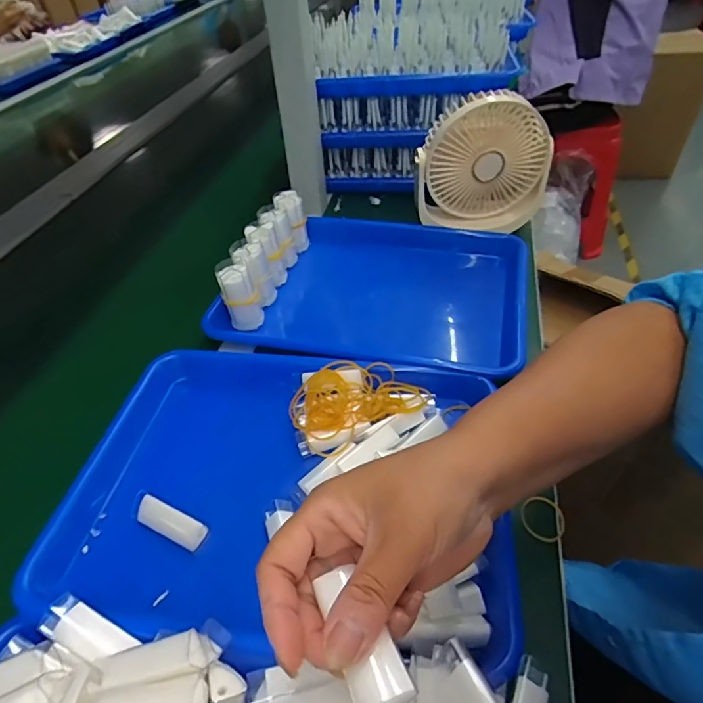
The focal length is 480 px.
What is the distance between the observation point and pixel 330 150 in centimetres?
70.7

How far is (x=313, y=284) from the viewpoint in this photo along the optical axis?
0.67m

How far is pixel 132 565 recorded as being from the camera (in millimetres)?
346

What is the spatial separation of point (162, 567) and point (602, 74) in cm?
157.2

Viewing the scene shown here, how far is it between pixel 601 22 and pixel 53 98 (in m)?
1.47

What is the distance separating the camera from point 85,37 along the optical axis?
1.39 metres

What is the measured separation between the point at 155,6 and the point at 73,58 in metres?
0.49

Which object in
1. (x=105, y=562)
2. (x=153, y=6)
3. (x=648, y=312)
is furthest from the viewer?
(x=153, y=6)

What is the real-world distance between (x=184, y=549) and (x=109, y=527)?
0.07 m

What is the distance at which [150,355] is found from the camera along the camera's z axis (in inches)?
29.47

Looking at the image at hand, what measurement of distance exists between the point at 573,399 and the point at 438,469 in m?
0.11

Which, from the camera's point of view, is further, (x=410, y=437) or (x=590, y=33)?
(x=590, y=33)

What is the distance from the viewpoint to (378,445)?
38.4 cm

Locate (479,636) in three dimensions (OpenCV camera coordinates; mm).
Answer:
(77, 172, 286)

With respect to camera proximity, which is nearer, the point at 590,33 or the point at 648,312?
the point at 648,312

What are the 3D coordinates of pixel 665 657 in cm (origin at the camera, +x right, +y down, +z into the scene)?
(16.3, 15.9, 24.7)

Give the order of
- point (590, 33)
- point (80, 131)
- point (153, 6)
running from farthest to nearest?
point (80, 131), point (153, 6), point (590, 33)

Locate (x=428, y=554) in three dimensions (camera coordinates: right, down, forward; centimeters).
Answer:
(3.1, 8.3, 19.5)

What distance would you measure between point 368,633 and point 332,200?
2.106 ft

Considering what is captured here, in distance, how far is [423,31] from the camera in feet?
2.19

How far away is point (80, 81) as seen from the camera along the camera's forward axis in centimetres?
139.0

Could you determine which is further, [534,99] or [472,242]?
[534,99]

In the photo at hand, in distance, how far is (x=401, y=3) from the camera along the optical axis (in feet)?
2.61
